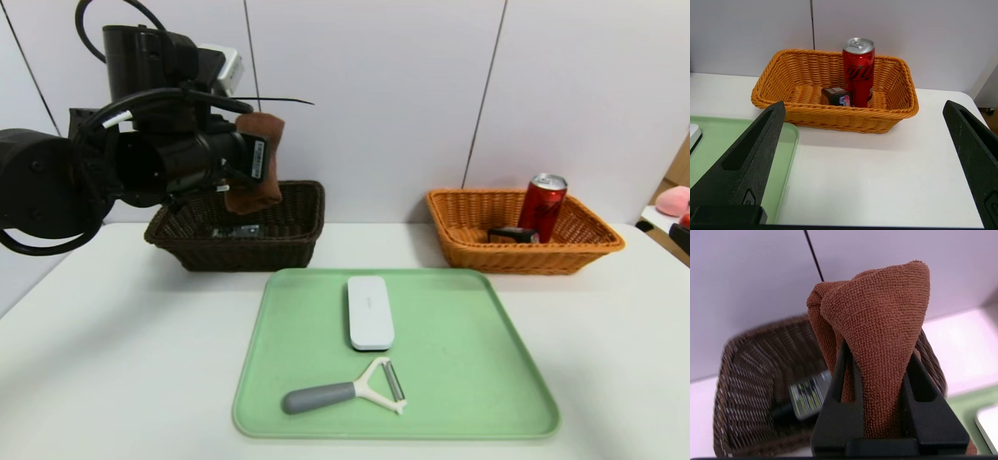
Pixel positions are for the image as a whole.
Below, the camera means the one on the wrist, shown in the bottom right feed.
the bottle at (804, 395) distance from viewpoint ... 334 mm
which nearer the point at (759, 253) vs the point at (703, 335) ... the point at (759, 253)
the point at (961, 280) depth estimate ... 353 mm
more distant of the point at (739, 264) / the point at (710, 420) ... the point at (710, 420)
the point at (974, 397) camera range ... 318 mm
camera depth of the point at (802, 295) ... 324 mm
